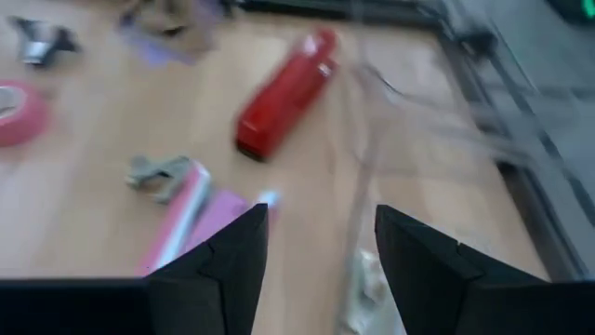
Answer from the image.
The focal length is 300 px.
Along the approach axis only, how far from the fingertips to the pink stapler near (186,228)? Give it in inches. ~3.7in.
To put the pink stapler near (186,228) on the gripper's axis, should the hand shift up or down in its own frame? Down.
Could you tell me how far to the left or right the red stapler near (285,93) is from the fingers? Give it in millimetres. 21mm left.
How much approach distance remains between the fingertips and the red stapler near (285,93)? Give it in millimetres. ~195mm.
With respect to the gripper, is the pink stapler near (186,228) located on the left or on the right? Left.
